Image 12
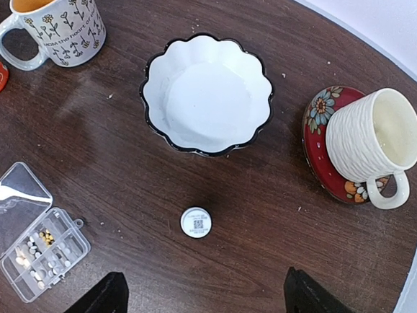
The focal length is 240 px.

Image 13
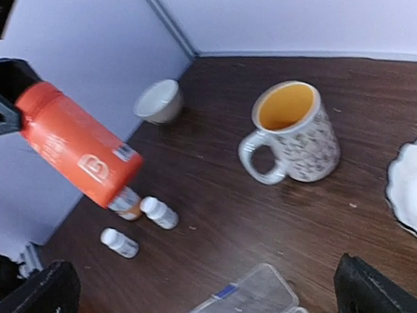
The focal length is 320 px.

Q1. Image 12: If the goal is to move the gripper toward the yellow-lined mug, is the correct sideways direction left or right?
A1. Left.

